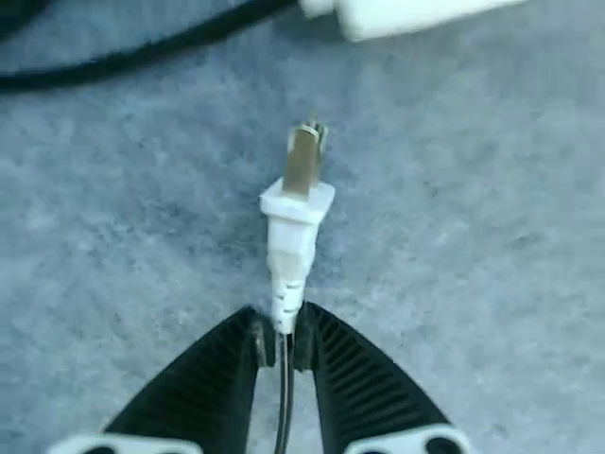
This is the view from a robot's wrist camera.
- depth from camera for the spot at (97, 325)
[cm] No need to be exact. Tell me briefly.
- 13 centimetres from the camera.
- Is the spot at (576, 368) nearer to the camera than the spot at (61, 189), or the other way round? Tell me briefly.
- The nearer one is the spot at (61, 189).
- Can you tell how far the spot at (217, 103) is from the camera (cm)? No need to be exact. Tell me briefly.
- Its depth is about 11 centimetres.
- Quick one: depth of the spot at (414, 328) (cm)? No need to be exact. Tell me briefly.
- Close to 13 centimetres.
